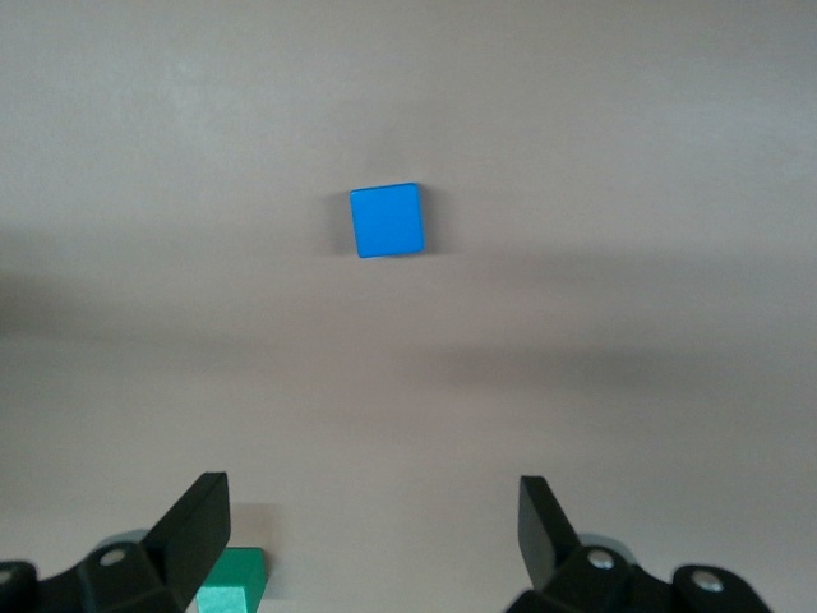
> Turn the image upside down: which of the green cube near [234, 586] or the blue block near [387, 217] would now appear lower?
the blue block
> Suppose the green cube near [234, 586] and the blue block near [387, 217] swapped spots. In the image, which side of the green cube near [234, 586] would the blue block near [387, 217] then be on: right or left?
left
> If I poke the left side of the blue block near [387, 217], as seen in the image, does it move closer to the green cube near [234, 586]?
no
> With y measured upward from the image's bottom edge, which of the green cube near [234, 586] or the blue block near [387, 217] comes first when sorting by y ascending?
the green cube
